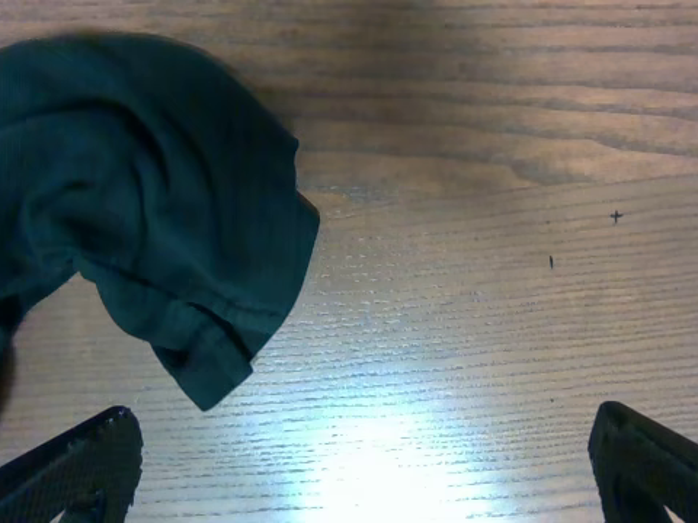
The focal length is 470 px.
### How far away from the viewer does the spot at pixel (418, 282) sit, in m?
0.219 m

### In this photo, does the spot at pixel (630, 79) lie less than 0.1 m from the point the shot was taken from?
no

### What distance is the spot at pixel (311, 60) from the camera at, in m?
0.215 m

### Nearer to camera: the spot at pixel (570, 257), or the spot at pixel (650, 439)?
the spot at pixel (650, 439)

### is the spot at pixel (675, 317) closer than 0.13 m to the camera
no

